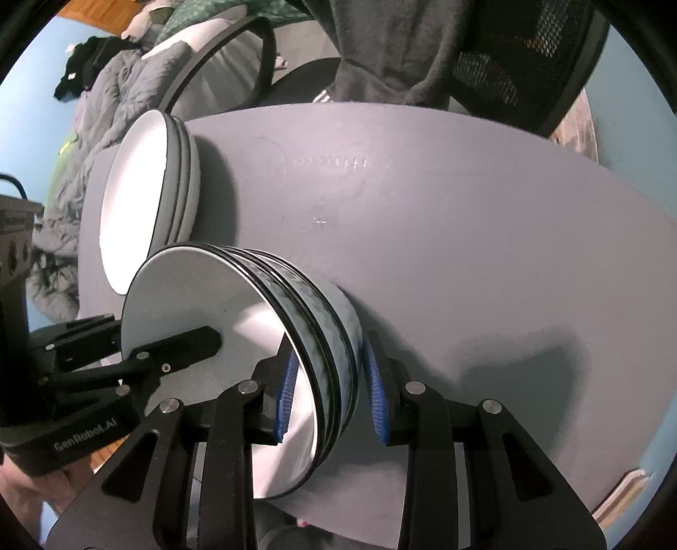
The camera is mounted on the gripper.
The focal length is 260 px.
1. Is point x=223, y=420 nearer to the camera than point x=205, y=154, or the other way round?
point x=223, y=420
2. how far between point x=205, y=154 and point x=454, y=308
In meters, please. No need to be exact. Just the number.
0.23
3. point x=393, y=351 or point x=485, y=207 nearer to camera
point x=485, y=207
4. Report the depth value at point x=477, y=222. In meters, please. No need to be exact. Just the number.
0.13
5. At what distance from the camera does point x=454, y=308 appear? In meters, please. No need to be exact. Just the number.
0.13
